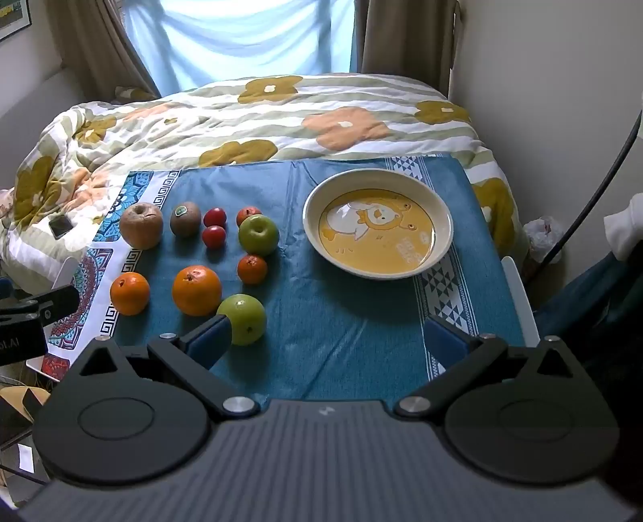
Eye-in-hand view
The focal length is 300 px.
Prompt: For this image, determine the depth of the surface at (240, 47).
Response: ~134.2 centimetres

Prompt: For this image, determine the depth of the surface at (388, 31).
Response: ~118.1 centimetres

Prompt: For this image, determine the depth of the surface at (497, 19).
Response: ~77.1 centimetres

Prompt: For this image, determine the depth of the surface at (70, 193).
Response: ~79.5 centimetres

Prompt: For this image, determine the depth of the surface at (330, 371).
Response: ~29.0 centimetres

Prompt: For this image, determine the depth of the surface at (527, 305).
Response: ~28.6 centimetres

